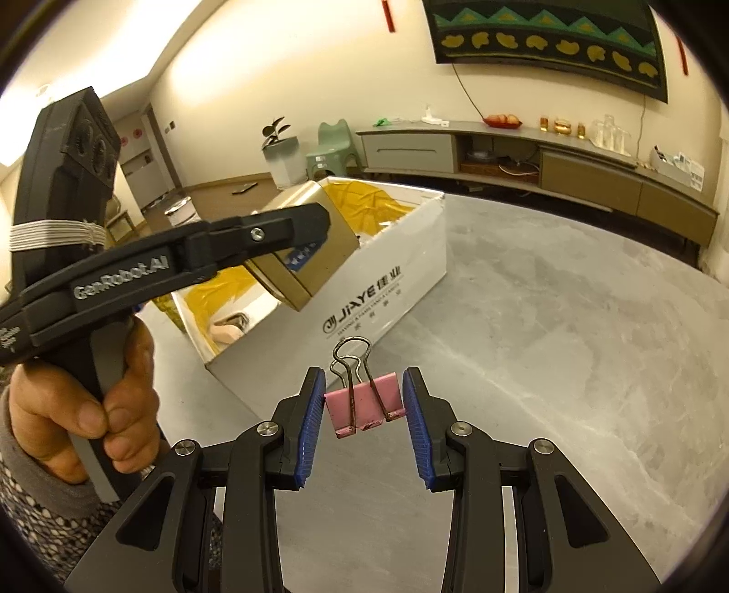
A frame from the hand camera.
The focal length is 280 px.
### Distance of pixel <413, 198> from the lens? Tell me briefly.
13.1 in from the camera.

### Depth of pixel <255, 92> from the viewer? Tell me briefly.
Roughly 80.6 in.

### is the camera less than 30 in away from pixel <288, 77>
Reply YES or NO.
NO

